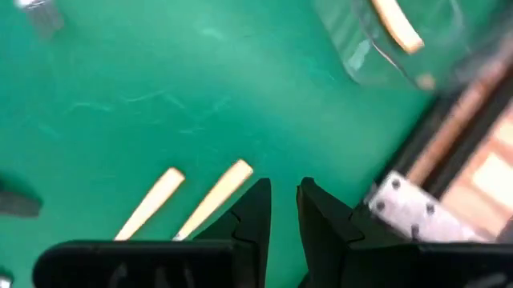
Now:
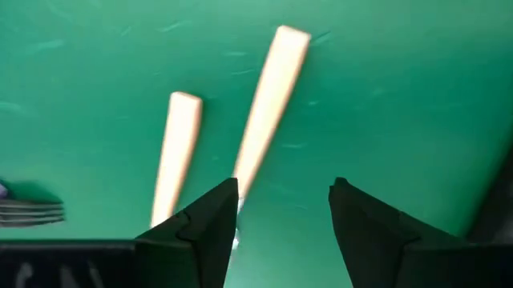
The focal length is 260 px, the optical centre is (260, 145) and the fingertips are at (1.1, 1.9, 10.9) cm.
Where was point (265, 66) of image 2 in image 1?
[224, 176]
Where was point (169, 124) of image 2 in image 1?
[158, 184]
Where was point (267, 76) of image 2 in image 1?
[223, 182]
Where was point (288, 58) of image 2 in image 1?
[237, 177]
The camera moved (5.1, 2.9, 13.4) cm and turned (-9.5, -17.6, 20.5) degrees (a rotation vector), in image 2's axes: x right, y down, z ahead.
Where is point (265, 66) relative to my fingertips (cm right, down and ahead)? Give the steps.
Same point in image 1: (224, 176)
Lens distortion: small
Corrected for the turn = (224, 176) rotated by (9.5, 17.6, -20.5) degrees = (308, 130)
Shift in y = 130 − 66 = 64 px
Pixels from centre = 130 − 145 = -15 px
Depth = (focal length × move down − pixels from centre × move ahead) / shift = (260 × 2.9 − (-15) × 13.4) / 64 = (754 − (-201)) / 64 = 955 / 64 = 14.9 cm
Right of the camera = (x − centre x) × depth / focal length = (265 − 260) × 14.9 / 260 = 0.3 cm
Down from the camera = (y − centre y) × depth / focal length = (66 − 145) × 14.9 / 260 = -4.5 cm
From the fingertips = (right, down, depth) − fingertips = (0.3, -4.5, 14.9) − (1.1, 1.9, 10.9) = (-0.8, -6.4, 4.0) cm
Would the fingertips close on that exact spot? no
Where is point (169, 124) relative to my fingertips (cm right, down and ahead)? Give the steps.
Same point in image 1: (158, 184)
Lens distortion: small
Corrected for the turn = (158, 184) rotated by (9.5, 17.6, -20.5) degrees = (253, 157)
Shift in x = 253 − 169 = 84 px
Pixels from centre = 253 − 260 = -7 px
Depth = (focal length × move right − pixels from centre × move ahead) / shift = (260 × 5.1 − (-7) × 13.4) / 84 = (1326 − (-93.8)) / 84 = 1419.8 / 84 = 16.9 cm
Right of the camera = (x − centre x) × depth / focal length = (169 − 260) × 16.9 / 260 = -5.9 cm
Down from the camera = (y − centre y) × depth / focal length = (124 − 145) × 16.9 / 260 = -1.4 cm
From the fingertips = (right, down, depth) − fingertips = (-5.9, -1.4, 16.9) − (1.1, 1.9, 10.9) = (-7.0, -3.3, 6.0) cm
Would the fingertips close on that exact spot? no
